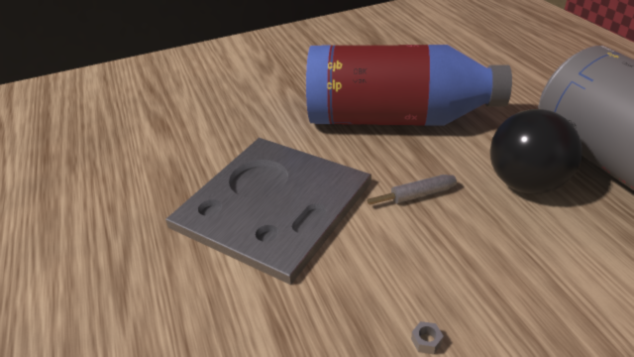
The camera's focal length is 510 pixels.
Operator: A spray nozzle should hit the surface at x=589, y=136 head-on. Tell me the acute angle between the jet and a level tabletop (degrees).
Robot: 1°
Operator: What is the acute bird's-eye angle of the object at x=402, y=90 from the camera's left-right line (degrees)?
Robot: 6°
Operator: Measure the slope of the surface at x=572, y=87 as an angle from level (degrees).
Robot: 55°
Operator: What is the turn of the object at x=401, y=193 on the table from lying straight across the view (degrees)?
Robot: 17°
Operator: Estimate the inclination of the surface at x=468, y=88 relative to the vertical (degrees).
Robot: 21°
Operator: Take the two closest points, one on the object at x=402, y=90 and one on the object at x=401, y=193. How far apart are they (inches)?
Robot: 2.0 in
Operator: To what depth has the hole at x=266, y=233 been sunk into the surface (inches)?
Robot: 0.2 in
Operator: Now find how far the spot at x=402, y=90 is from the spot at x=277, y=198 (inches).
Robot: 4.5 in
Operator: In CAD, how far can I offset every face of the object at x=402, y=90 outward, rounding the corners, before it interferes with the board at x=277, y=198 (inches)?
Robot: 1.1 in
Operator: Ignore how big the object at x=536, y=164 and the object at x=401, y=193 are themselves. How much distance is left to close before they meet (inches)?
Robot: 0.9 in
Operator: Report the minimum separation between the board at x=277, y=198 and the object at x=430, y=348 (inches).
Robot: 2.8 in
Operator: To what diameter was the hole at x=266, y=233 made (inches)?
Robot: 0.5 in
